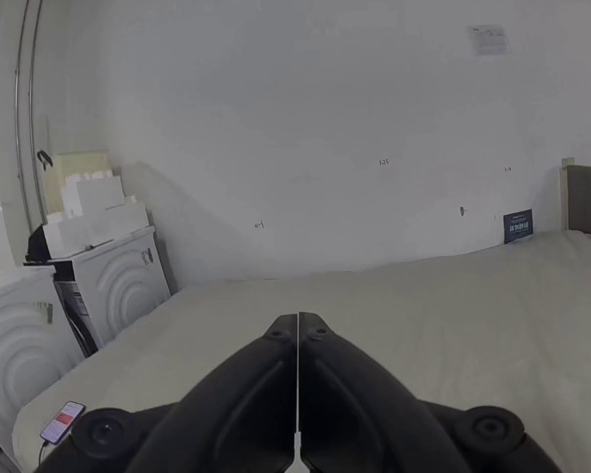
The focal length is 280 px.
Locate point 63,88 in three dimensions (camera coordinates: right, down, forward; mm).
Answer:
(-1831, -1085, 1460)

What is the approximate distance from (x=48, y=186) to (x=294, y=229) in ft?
4.42

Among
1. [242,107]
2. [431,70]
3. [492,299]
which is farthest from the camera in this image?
[242,107]

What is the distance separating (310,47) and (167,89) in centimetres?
83.1

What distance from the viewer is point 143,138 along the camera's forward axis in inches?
56.30

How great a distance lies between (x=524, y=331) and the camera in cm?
53.1

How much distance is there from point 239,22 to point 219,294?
1.37 m

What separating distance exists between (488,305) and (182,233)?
1482 millimetres

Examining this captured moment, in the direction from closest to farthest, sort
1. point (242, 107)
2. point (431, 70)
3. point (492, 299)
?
point (492, 299) < point (431, 70) < point (242, 107)

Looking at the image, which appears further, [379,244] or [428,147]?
[379,244]

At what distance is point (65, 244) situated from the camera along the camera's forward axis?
2.962 feet

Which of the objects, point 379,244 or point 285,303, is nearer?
point 285,303

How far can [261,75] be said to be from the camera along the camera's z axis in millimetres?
1194

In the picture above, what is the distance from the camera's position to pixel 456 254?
120.4 centimetres

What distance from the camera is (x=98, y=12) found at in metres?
1.27

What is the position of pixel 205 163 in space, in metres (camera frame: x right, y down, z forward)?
(-0.475, -0.373, 1.378)

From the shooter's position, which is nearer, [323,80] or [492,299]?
[492,299]

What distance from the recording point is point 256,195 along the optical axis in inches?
53.43

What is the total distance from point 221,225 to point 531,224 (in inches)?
63.35

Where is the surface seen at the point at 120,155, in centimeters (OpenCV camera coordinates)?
(-111.6, -48.2, 150.1)

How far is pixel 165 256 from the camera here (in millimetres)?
1592

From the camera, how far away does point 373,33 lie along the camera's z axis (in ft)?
3.35

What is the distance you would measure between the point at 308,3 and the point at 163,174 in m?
1.21
